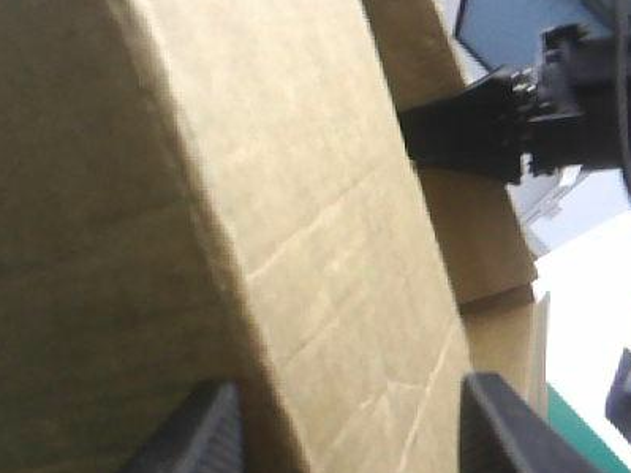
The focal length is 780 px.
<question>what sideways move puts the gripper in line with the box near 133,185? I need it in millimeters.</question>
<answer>31mm to the left.</answer>
